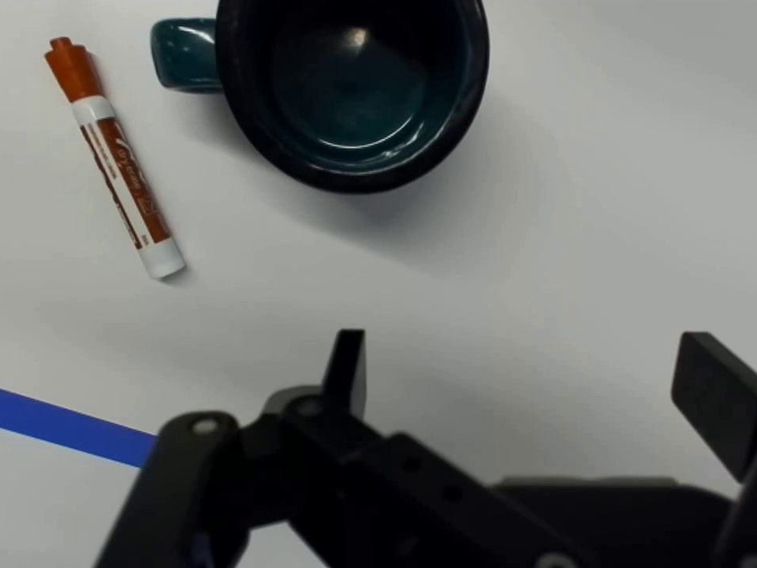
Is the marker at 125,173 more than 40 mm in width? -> Nope.
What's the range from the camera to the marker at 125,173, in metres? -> 0.286 m from the camera.
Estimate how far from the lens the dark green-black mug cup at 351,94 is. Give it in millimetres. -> Roughly 284 mm from the viewpoint.
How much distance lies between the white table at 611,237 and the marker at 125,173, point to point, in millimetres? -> Around 266 mm.
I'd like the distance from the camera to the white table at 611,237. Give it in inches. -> I'd estimate 13.4 in.
